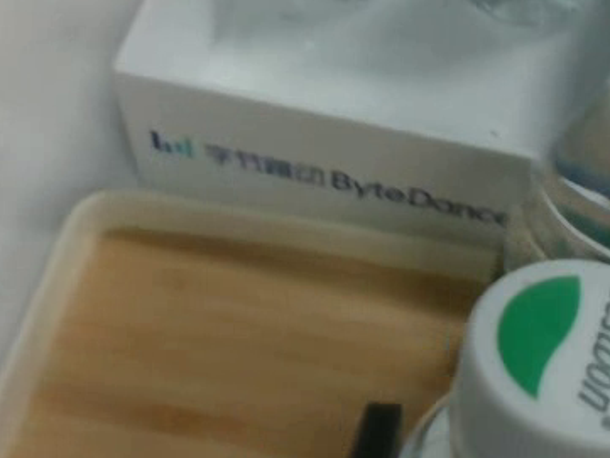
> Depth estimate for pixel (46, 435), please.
About 15.5 inches.
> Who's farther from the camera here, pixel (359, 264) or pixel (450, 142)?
Pixel (359, 264).
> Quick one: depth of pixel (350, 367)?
About 16.0 inches.
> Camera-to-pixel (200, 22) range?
About 18.5 inches.
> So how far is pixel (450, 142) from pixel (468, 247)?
About 2.5 inches.
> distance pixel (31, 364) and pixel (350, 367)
About 5.0 inches.
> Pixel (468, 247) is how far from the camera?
About 16.5 inches.
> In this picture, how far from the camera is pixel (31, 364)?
About 16.0 inches.
